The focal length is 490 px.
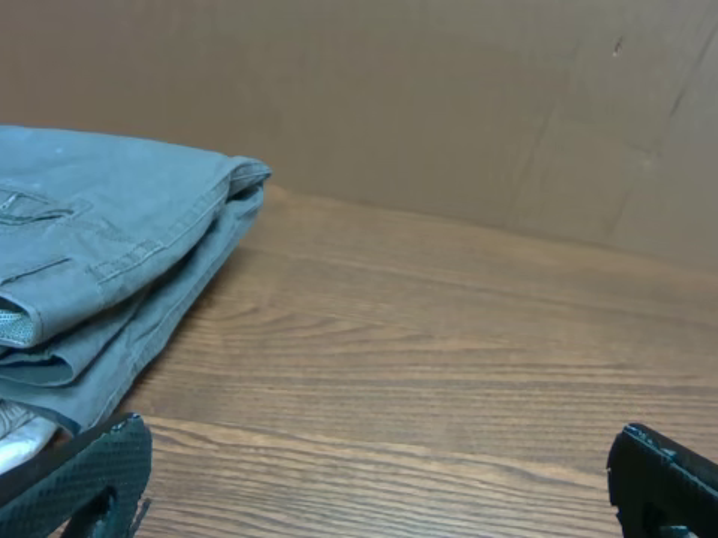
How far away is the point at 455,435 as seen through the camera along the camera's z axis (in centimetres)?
31.5

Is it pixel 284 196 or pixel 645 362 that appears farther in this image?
pixel 284 196

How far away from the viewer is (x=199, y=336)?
1.151 feet

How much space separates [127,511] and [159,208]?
257 millimetres

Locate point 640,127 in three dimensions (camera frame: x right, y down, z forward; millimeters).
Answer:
(334, -168, 555)

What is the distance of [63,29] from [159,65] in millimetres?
96

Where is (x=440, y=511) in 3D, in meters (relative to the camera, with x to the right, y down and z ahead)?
(0.046, 0.135, 0.267)

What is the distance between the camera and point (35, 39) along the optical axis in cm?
52.4

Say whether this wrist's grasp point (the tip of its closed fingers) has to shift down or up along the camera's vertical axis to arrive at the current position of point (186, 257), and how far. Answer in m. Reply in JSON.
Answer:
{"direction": "up", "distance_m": 0.041}

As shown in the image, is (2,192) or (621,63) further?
(621,63)

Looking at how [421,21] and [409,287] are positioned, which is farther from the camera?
[421,21]

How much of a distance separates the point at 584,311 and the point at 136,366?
41.3 centimetres

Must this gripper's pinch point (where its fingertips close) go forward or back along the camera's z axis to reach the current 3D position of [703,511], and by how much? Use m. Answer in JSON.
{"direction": "back", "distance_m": 0.028}

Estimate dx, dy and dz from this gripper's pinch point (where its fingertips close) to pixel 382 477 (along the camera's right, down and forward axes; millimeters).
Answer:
(9, 86, 184)

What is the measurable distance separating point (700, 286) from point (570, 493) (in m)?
0.454

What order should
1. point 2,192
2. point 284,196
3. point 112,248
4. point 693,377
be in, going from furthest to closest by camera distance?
point 284,196
point 693,377
point 2,192
point 112,248

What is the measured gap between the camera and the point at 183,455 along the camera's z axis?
0.269 meters

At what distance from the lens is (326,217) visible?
557 mm

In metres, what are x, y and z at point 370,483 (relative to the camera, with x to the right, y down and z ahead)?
(0.007, 0.122, 0.274)

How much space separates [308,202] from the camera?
1.912ft

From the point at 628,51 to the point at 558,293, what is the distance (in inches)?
10.87

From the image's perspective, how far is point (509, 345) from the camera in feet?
1.351

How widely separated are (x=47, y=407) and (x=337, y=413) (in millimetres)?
157

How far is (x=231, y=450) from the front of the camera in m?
0.276

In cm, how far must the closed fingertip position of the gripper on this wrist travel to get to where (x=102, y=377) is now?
20.8

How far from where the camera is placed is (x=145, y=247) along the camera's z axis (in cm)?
28.4

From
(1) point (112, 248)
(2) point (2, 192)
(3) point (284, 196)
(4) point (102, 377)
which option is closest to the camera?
(4) point (102, 377)
